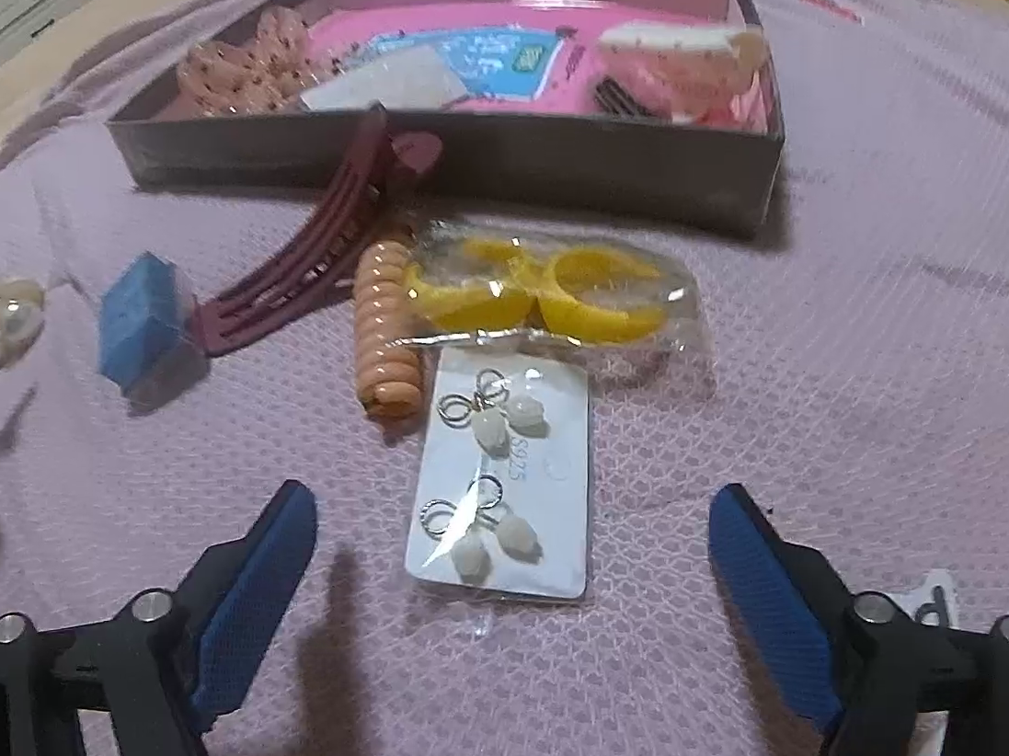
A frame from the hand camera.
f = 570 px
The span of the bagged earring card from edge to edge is 4.0 cm.
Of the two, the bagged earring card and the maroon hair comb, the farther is the maroon hair comb.
